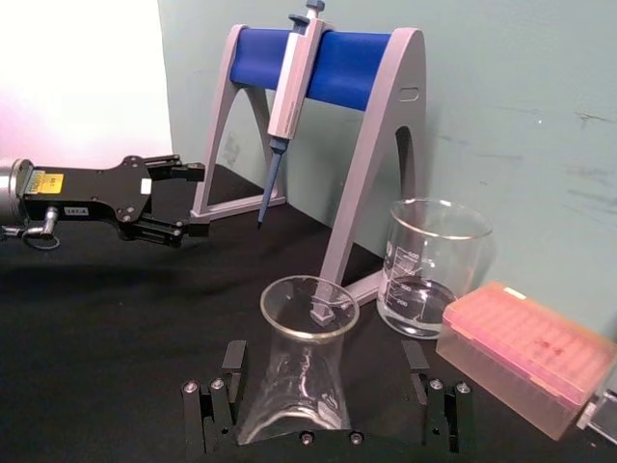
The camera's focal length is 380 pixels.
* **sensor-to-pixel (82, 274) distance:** 0.43 m
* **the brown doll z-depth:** not in view
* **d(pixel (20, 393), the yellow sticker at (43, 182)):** 0.17 m
